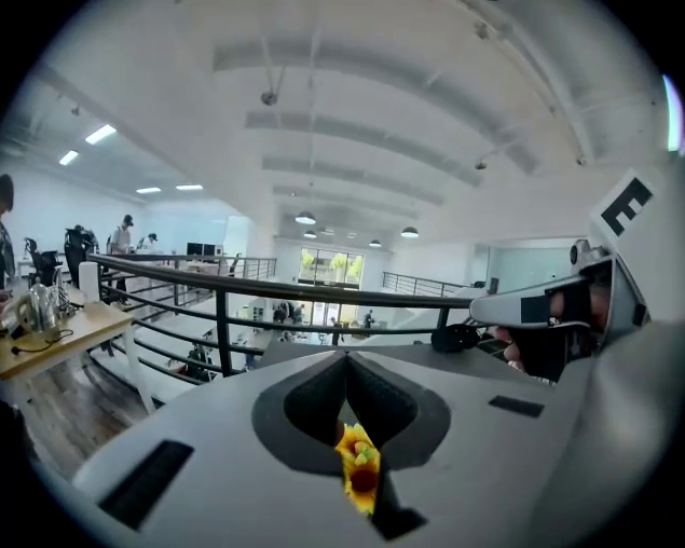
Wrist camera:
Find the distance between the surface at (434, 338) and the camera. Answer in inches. approximately 33.3 inches
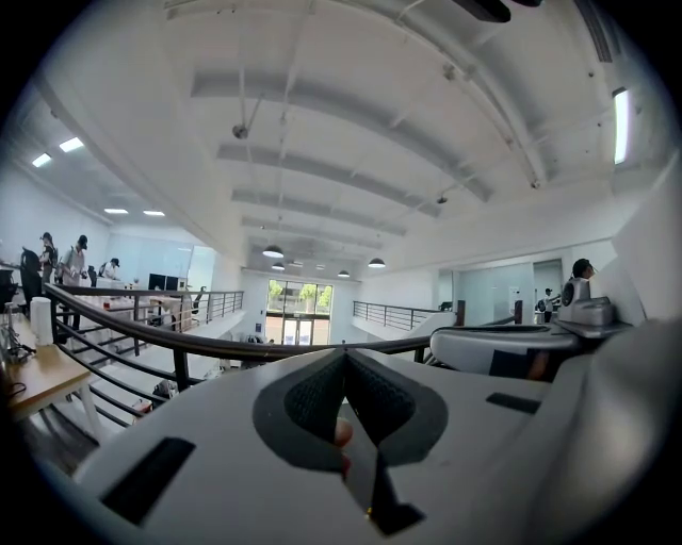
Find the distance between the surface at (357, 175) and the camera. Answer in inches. approximately 129.1 inches
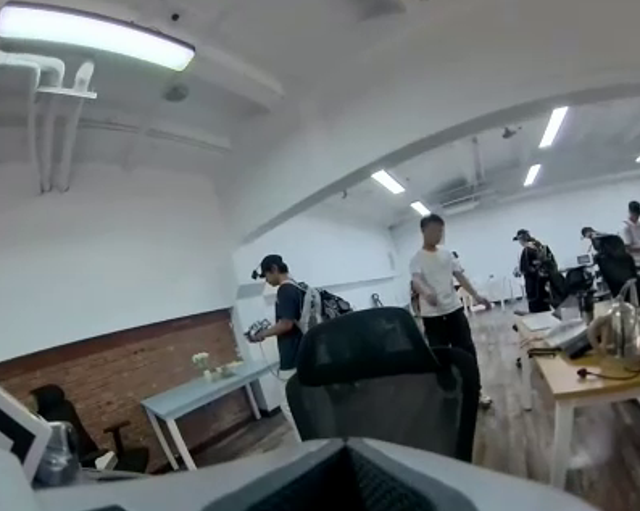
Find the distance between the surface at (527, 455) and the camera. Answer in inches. approximately 31.2 inches
